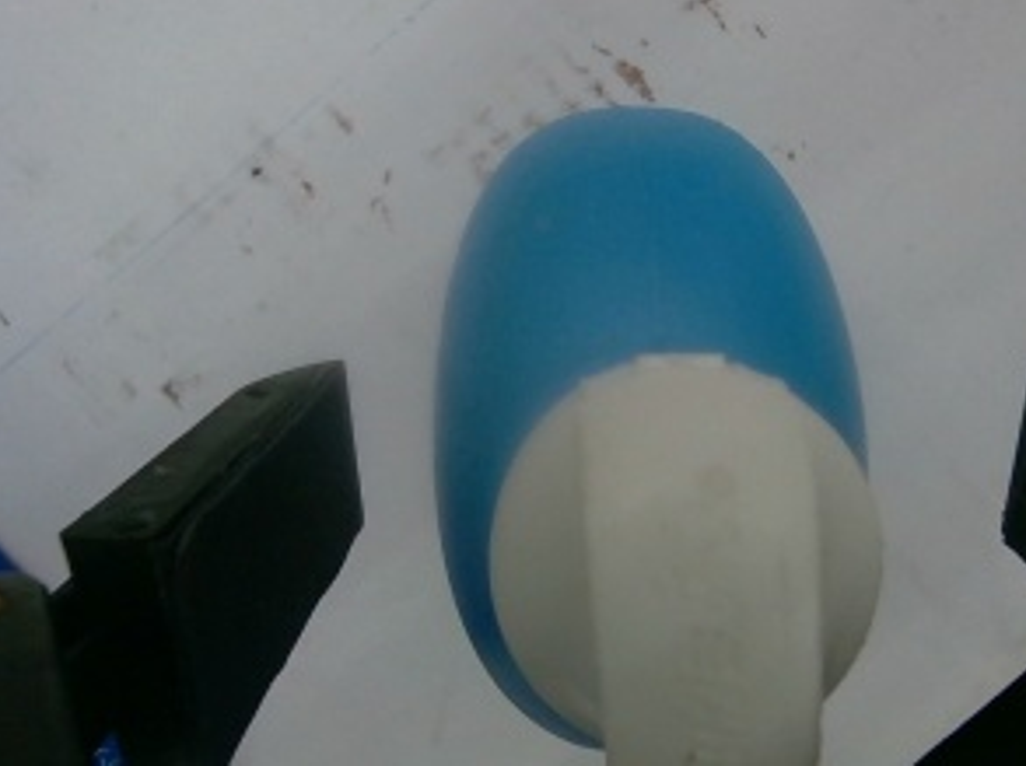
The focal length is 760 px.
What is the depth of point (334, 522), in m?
0.095
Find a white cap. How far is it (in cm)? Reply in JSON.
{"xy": [688, 540], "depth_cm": 5.4}
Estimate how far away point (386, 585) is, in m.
0.249
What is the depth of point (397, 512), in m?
0.249
